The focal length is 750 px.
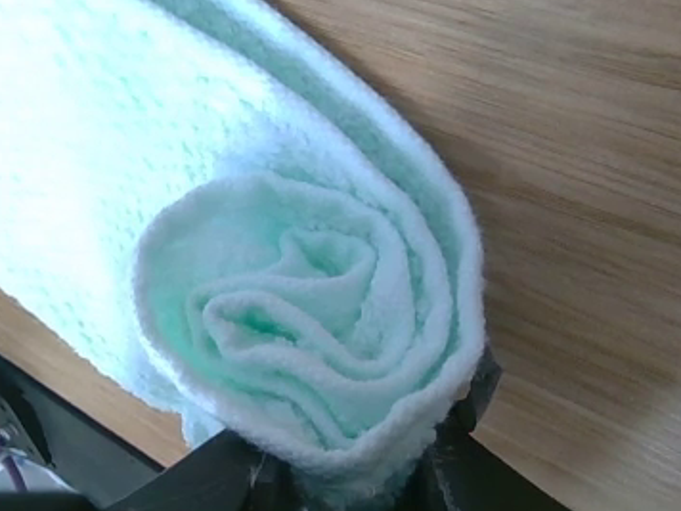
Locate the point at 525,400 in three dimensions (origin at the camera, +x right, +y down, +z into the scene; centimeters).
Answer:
(3.5, 2.8, 14.2)

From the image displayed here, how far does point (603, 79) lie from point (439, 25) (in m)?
0.024

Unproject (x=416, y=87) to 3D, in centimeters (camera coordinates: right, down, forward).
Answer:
(1.1, -2.5, 11.3)

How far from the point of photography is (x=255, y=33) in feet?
0.401

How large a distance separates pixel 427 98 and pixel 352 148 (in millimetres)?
14

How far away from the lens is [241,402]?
107mm

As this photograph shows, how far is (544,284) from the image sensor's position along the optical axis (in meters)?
0.121

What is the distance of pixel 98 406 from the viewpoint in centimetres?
32.4

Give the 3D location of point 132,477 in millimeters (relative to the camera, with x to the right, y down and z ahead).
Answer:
(-97, 104, 350)

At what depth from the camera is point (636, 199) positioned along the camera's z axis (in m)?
0.101

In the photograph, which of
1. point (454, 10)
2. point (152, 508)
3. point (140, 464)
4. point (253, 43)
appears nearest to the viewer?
point (152, 508)

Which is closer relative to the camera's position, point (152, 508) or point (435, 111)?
point (152, 508)

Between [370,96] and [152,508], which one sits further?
[370,96]

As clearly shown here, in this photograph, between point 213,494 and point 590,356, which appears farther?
point 590,356

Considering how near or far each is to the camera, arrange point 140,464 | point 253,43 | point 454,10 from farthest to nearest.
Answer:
point 140,464 → point 253,43 → point 454,10

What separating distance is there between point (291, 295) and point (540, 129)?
0.144 feet

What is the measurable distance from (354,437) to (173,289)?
1.48 inches

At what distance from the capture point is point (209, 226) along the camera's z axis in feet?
0.405

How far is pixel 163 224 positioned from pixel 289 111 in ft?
0.089

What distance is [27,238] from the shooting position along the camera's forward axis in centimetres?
18.9

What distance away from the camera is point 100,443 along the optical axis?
350 millimetres

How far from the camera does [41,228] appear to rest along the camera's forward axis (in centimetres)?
18.5
